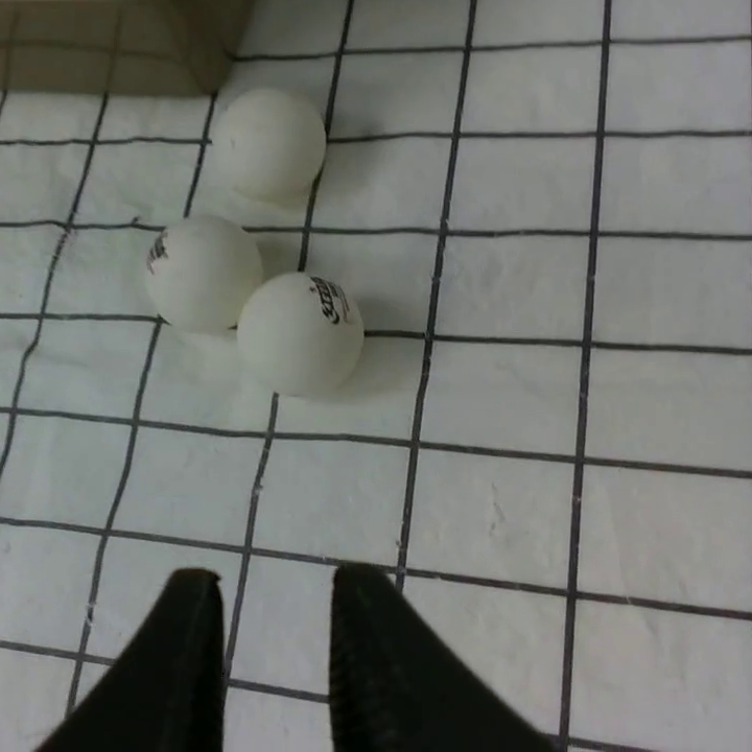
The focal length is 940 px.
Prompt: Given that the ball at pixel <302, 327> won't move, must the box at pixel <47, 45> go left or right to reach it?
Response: Right.

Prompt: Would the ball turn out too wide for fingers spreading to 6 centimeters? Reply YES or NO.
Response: NO.

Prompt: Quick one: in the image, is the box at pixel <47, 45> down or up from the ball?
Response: Up.

